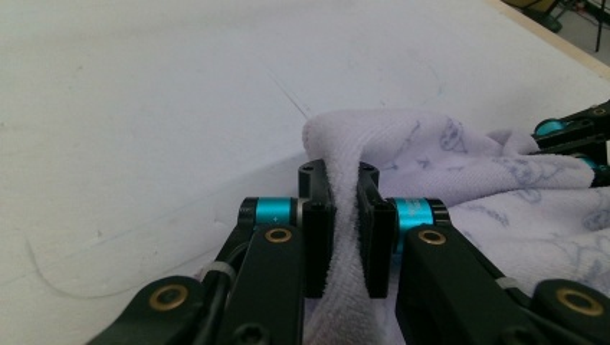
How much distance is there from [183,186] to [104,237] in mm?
39

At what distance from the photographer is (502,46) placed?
1.056 ft

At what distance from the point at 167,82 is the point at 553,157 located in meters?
0.212

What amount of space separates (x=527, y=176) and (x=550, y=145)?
86 millimetres

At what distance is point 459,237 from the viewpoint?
0.232 feet

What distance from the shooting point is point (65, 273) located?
0.386 ft

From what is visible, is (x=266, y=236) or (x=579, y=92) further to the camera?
(x=579, y=92)

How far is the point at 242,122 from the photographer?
0.182 meters

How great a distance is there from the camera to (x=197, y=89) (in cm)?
19.1

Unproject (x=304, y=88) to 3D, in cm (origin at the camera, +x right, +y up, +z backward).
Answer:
(-0.1, 5.7, -21.2)

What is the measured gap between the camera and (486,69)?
0.929 ft

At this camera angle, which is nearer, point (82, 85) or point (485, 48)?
point (82, 85)

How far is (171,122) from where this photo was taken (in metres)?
0.171

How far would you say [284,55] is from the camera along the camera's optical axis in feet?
0.757

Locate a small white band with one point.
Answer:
(219, 268)

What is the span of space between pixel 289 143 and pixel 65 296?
12.1 cm

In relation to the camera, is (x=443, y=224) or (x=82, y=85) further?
(x=82, y=85)

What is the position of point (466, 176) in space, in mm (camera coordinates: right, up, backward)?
(64, -1, -123)
